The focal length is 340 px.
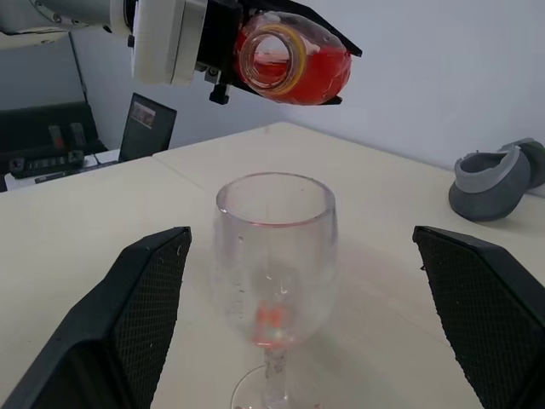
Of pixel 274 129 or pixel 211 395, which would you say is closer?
pixel 211 395

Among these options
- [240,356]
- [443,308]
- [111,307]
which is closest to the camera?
[111,307]

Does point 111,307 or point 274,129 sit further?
point 274,129

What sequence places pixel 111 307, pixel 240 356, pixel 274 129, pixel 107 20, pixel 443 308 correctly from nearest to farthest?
1. pixel 111 307
2. pixel 443 308
3. pixel 107 20
4. pixel 240 356
5. pixel 274 129

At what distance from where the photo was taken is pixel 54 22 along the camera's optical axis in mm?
241

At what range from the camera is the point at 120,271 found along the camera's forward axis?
2.72 inches

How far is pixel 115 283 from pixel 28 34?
0.286m

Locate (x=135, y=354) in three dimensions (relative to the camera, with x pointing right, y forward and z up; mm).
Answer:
(-25, 64, -29)

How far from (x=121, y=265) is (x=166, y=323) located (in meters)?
0.021

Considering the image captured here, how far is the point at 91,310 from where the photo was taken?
0.197 feet

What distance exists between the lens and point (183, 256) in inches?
3.89

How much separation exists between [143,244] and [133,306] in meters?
0.020

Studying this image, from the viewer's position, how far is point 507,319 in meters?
0.064

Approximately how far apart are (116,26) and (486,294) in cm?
23.2

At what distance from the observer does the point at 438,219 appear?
476 mm

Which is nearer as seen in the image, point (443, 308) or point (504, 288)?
point (504, 288)

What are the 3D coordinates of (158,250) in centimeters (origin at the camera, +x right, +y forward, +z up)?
(-2.5, 7.7, -1.1)

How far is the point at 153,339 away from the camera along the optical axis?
0.073 metres

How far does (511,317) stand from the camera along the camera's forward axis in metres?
0.063

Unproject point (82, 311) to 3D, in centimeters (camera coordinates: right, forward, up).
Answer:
(-3.4, 6.0, -1.9)

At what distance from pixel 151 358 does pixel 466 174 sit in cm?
52.4

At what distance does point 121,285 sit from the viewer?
0.212 feet
